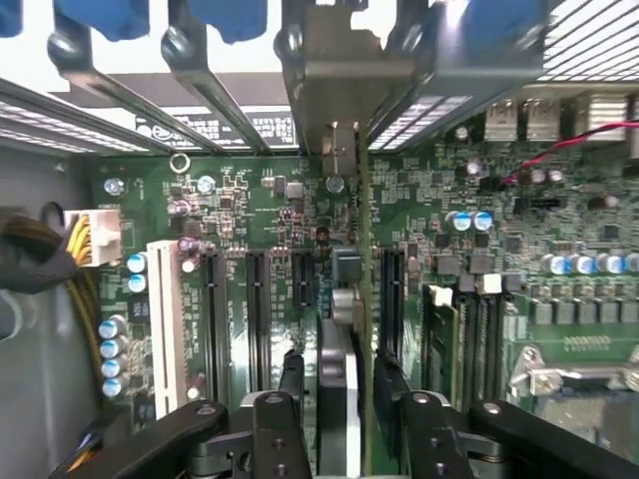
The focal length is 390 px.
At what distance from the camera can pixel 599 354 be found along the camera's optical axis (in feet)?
0.615

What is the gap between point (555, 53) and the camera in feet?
0.375

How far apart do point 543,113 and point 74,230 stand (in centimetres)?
19.5

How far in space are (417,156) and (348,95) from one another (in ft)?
0.327

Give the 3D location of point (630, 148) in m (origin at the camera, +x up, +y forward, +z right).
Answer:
(0.038, 0.152, 0.122)

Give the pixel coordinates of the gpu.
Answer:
(340,338)

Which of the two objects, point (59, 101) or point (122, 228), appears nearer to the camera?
point (59, 101)

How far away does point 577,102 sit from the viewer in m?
0.154

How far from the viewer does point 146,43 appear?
0.222 feet

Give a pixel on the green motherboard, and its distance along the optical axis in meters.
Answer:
(251, 189), 0.179 meters

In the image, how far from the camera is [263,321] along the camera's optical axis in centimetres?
18.3

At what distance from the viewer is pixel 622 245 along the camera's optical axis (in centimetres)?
18.3

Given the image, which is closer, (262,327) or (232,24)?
(232,24)

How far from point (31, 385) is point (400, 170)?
174 millimetres

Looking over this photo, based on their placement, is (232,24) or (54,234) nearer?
(232,24)

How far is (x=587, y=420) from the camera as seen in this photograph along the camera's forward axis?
7.44 inches

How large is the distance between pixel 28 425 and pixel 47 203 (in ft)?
0.282

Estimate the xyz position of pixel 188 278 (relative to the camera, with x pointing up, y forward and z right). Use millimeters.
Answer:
(-16, 180, -60)

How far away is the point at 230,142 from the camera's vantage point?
0.149 metres
